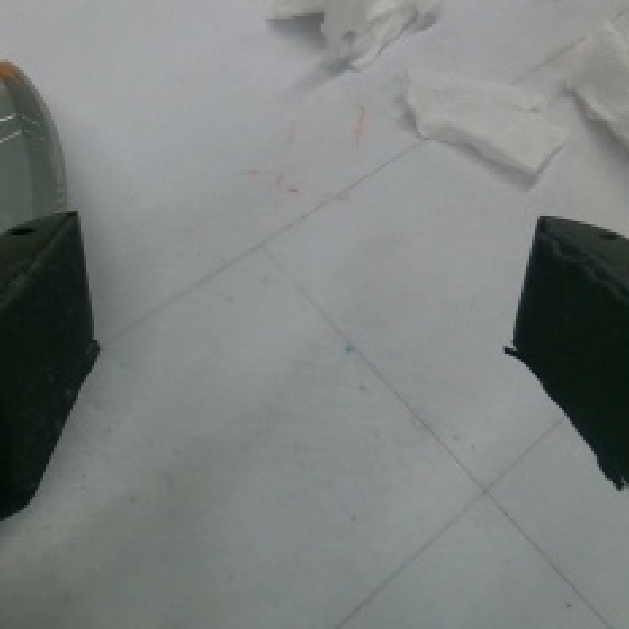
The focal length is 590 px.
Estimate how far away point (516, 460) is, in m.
0.149
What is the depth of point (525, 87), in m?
0.211
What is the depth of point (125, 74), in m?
0.215
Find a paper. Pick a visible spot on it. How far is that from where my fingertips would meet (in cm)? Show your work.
Where the fingertips would meet: pixel (296, 279), depth ≈ 10.8 cm
Paper: pixel (479, 114), depth ≈ 20.3 cm
Ahead = object depth - fingertip depth = 20.3 - 10.8 = 9.5 cm
Right of the fingertips ≈ 6.8 cm
Down from the fingertips ≈ -6.2 cm
Total distance = √(ahead² + right² + down²) = √(9.5² + 6.8² + (-6.2)²) = 13.2 cm
